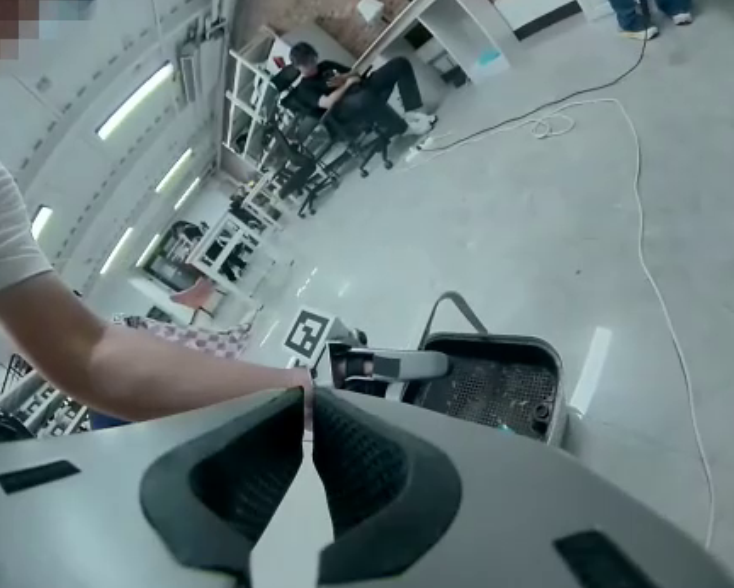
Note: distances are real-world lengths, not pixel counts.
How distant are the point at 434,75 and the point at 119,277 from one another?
6156 mm

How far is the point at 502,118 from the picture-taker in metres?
1.06

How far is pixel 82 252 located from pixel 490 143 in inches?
223.55

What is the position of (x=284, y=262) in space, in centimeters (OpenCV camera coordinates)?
(-81.1, -30.8, 243.6)

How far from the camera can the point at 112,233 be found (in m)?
3.30

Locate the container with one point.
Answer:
[502, 384]

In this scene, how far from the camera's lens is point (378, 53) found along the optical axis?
1.53 meters

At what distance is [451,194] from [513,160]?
0.960 ft

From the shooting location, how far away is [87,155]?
1.71 metres

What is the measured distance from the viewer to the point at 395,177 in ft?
5.31

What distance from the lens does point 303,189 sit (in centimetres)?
285.7

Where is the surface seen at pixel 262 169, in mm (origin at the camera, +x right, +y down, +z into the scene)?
(-1812, -2247, 3995)

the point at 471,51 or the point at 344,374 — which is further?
the point at 471,51

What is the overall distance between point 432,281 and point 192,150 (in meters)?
5.14

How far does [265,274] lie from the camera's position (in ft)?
8.90

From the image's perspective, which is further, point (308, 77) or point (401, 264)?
point (308, 77)

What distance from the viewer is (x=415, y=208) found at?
1233mm

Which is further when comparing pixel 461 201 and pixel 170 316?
pixel 170 316
